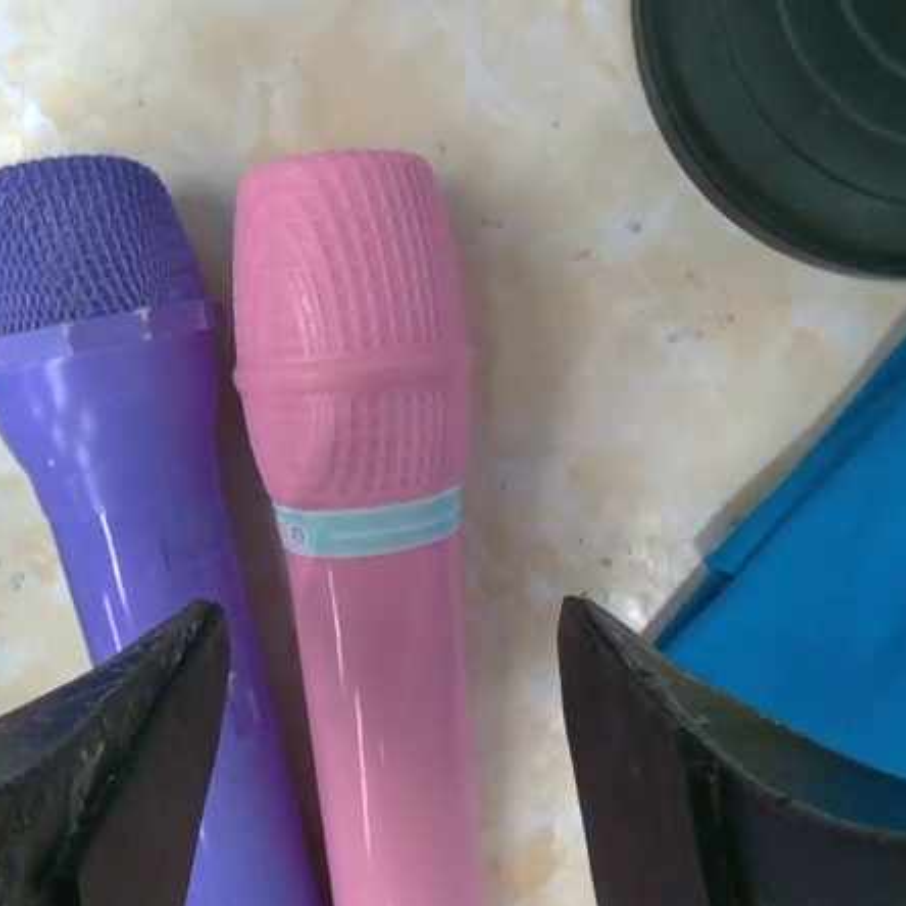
Prompt: what's the side-to-side gap from the fingers to the pink microphone @ [358, 409]
Response: left 0.6 centimeters

Prompt: Is the purple microphone @ [86, 347] less than 3 centimeters away from the gripper tips or not? Write 1 for yes and 0 for no.
Response: 0

Prompt: How far does the hand have to reach forward to get level with the pink microphone @ [358, 409]?
Response: 2.9 centimeters

